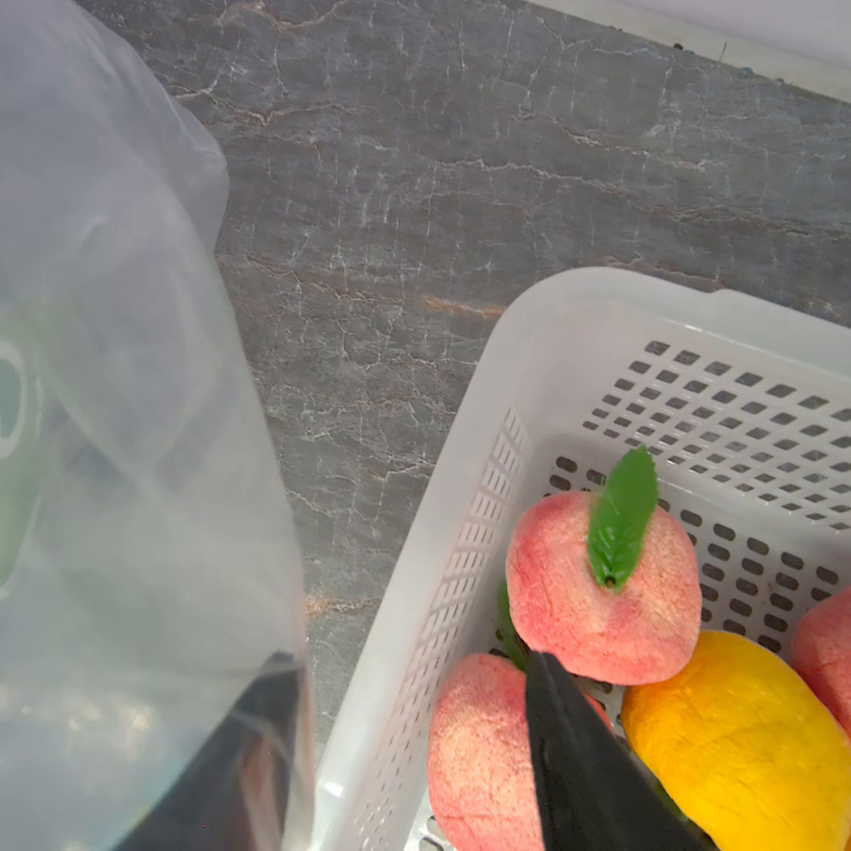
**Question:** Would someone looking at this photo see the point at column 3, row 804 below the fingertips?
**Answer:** Yes.

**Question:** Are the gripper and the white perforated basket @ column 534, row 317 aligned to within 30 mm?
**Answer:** No.

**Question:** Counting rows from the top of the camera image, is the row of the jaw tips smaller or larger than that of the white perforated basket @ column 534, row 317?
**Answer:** Larger.

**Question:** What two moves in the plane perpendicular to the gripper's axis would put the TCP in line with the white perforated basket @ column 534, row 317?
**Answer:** Right by 41 mm, up by 44 mm.

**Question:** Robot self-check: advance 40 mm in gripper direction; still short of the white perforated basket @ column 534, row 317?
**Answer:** Yes.

